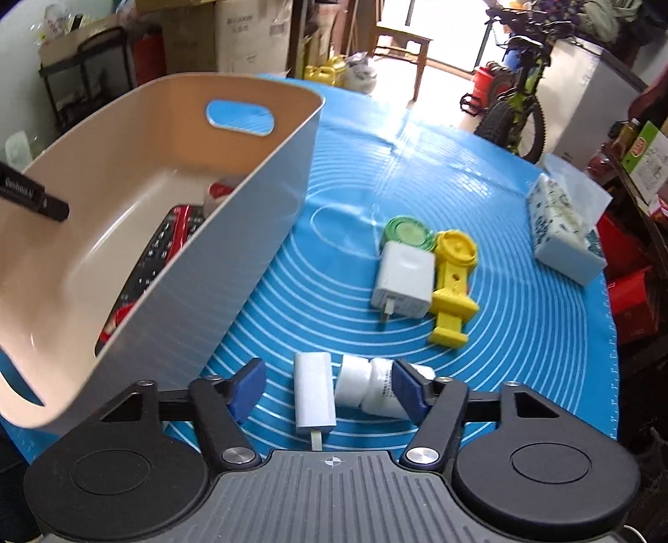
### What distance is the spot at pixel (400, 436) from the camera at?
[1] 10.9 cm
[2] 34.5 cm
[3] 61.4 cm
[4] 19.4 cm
4

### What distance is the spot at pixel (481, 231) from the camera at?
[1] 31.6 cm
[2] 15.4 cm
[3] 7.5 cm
1

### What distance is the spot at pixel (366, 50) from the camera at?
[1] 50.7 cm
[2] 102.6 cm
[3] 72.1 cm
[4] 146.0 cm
4

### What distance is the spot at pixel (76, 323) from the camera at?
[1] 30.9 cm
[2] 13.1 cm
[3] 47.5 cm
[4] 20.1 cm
4

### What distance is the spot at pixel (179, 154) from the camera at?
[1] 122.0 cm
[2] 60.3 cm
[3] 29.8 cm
3

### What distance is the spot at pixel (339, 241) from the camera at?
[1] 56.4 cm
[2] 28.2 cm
2

